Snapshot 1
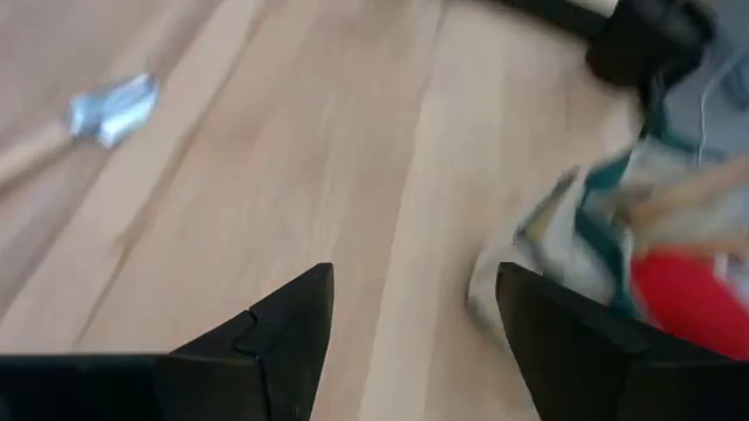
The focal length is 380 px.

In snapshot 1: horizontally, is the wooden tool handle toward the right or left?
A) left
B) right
A
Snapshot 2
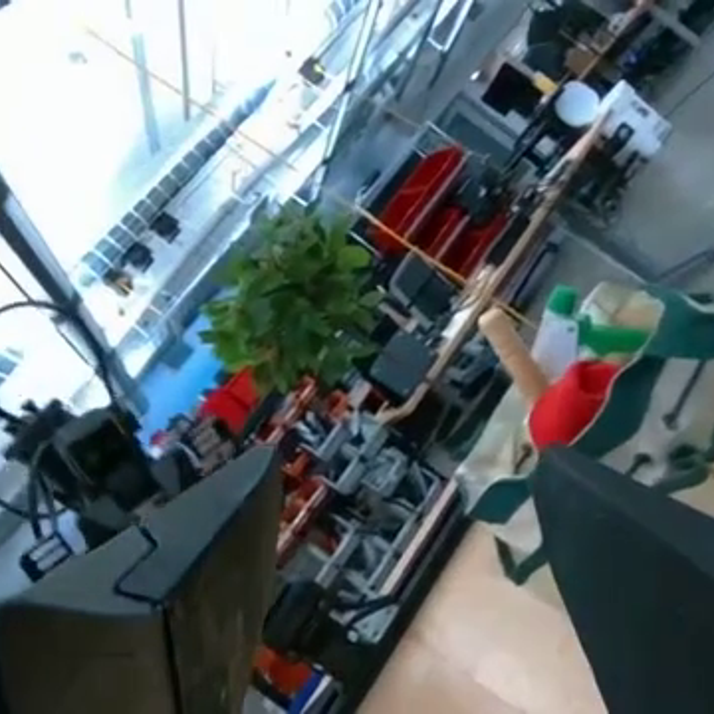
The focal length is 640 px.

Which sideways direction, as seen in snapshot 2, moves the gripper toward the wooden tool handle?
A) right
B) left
A
